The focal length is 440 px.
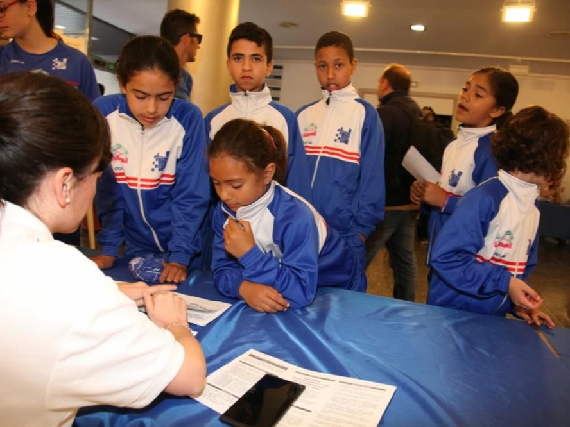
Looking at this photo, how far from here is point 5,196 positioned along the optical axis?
2.59 ft

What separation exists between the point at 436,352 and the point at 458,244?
0.51 meters

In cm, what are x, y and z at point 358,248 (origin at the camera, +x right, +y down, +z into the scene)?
(37, 18, 222)

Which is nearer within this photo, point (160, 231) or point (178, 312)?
point (178, 312)

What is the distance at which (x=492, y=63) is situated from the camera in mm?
8704

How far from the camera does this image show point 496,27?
6.43 metres

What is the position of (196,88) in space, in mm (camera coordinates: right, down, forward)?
(-829, -1179, 4124)

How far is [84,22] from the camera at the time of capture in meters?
5.08

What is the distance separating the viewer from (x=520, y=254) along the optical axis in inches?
67.1

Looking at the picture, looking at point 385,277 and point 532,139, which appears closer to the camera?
point 532,139

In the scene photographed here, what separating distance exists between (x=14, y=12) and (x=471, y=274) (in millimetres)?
2288

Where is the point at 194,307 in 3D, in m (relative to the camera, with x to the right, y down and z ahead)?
(-0.29, 0.30, 1.39)

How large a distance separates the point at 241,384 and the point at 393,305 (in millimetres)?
717

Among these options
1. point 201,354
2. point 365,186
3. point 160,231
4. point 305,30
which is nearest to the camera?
point 201,354

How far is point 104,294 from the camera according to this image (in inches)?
28.5

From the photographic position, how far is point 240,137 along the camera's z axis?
4.92 ft

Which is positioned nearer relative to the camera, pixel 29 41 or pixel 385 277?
pixel 29 41

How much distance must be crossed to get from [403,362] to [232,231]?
2.20ft

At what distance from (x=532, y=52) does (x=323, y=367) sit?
8523 mm

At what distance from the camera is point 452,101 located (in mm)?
9882

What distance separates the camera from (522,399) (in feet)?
3.42

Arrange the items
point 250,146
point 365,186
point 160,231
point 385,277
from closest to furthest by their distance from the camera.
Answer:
point 250,146, point 160,231, point 365,186, point 385,277

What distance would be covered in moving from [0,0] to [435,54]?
27.0 ft
